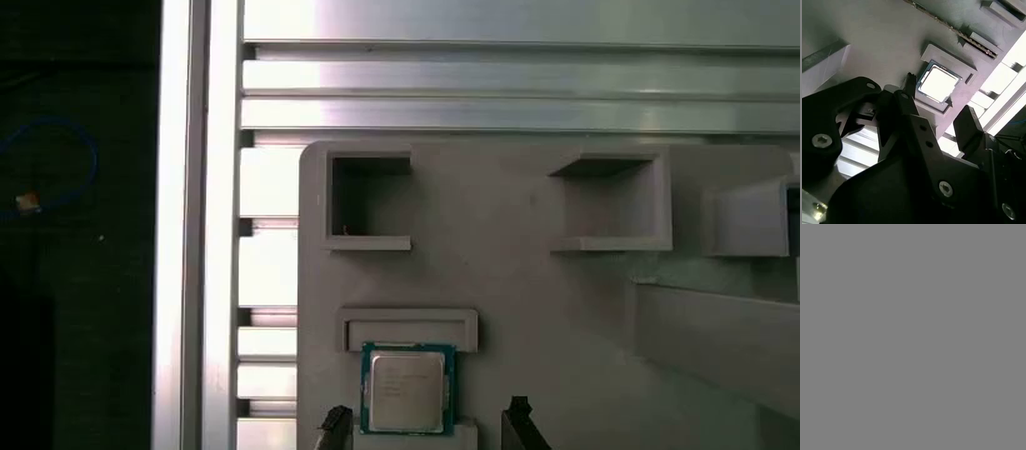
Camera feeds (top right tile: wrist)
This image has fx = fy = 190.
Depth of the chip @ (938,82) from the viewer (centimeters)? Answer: Around 19.0 centimetres
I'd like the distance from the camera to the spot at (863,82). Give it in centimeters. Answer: Around 11.3 centimetres
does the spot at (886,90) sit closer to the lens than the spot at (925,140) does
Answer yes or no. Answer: No
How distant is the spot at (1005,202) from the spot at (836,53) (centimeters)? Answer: Around 17.1 centimetres
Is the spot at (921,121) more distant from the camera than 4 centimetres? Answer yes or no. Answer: Yes
